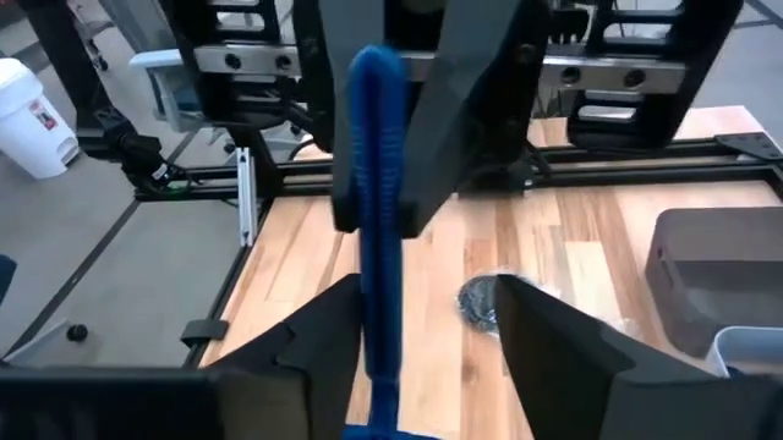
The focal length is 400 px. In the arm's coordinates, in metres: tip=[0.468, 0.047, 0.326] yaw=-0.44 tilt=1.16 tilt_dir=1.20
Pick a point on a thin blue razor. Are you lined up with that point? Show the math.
Thin blue razor: pixel (376, 197)
Where the gripper would land, going straight down: (430, 289)
Offset right in the picture ≈ -0.008 m
Offset up in the picture ≈ -0.003 m
Picture right, in the arm's axes = (cos(yaw), sin(yaw)) = (cos(-0.44), sin(-0.44)) = (0.905, -0.426)
Picture up, in the arm's axes = (-sin(yaw), cos(yaw)) = (0.426, 0.905)
Move = offset right · picture right + offset up · picture up = -0.008 · (0.905, -0.426) + (-0.003) · (0.426, 0.905) = (-0.009, 0.001) m
New position = tip + move = (0.468, 0.047) + (-0.009, 0.001) = (0.459, 0.048) m
Length of the move = √((-0.009)² + 0.001²) = 0.009 m
Lined up (within 0.02 m)? 0.009 < 0.02, so yes
